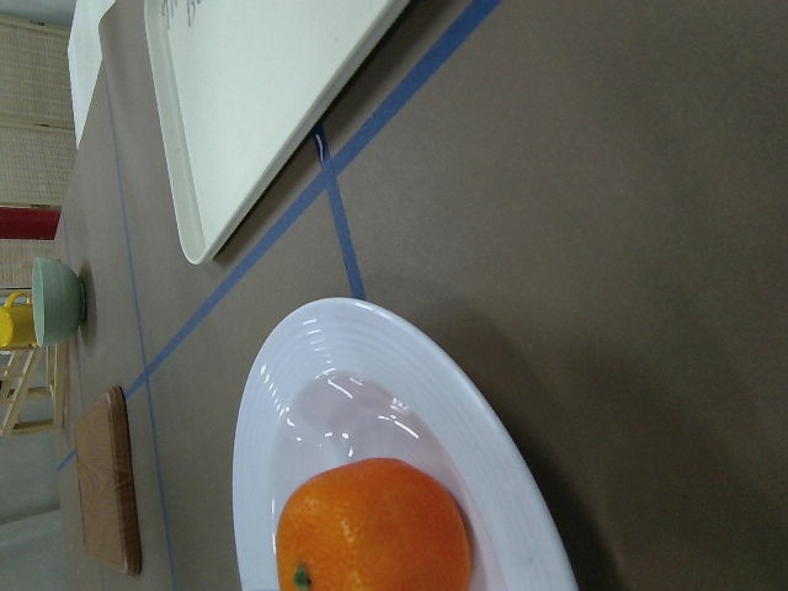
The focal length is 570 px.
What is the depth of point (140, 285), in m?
0.590
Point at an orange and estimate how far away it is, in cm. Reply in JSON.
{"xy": [373, 523], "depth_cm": 18.9}
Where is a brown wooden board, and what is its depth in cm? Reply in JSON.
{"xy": [107, 501], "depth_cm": 69.7}
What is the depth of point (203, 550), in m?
0.470
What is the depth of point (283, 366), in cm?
26.4
